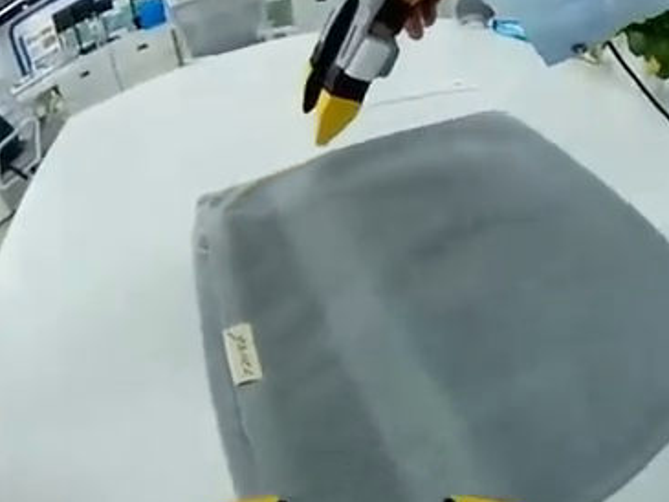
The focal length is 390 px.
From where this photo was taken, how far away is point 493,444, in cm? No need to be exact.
17 cm.
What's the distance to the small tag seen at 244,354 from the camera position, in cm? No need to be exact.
22 cm.
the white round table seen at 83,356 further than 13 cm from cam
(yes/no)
Yes.
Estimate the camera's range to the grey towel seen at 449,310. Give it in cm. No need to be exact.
23 cm.
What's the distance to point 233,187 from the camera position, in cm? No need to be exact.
37 cm.
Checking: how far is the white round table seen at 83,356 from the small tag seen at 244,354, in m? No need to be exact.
0.14 m.
